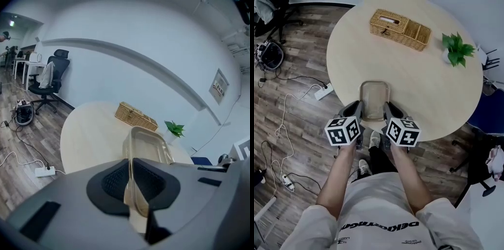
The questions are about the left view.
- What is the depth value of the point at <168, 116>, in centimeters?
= 118.0
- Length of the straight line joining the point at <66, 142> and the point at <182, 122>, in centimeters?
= 158.7
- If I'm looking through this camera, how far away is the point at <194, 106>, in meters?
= 1.003
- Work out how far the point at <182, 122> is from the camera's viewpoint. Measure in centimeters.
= 116.4
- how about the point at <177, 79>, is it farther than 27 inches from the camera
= Yep.
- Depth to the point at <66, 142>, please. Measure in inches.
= 7.6
